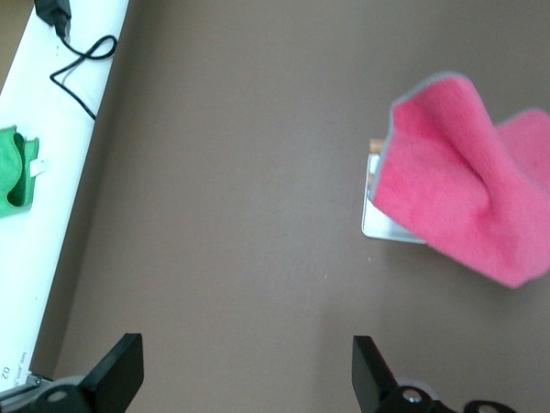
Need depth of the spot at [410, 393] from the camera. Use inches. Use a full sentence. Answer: Measured from the camera, the spot at [410, 393] is 4.1 inches away.
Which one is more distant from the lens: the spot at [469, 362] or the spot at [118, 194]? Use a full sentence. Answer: Comparing how far the spot at [469, 362] and the spot at [118, 194] are from the camera, the farther is the spot at [118, 194].
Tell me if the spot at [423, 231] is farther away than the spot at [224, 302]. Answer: No
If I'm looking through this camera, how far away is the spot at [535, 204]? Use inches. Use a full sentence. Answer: The spot at [535, 204] lies at roughly 10.2 inches from the camera.
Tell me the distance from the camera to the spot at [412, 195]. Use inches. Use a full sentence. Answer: From the viewpoint of this photo, the spot at [412, 195] is 11.5 inches away.
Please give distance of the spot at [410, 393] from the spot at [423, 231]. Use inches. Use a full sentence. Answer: The estimated distance from the spot at [423, 231] to the spot at [410, 393] is 8.6 inches.
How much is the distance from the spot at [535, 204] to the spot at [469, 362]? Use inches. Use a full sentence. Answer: The distance of the spot at [535, 204] from the spot at [469, 362] is about 8.0 inches.
